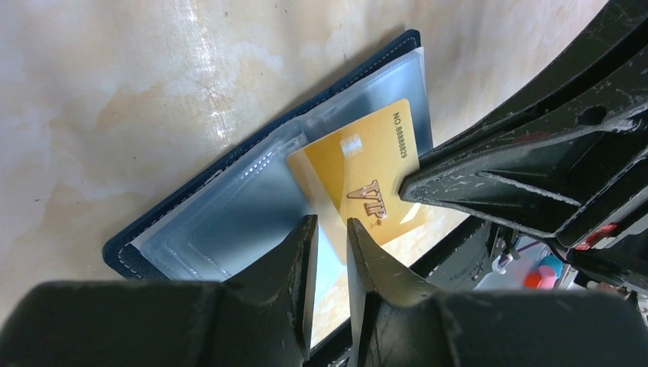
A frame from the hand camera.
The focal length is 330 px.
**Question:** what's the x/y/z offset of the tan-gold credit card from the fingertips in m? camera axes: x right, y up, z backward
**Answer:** 0.009, 0.026, 0.007

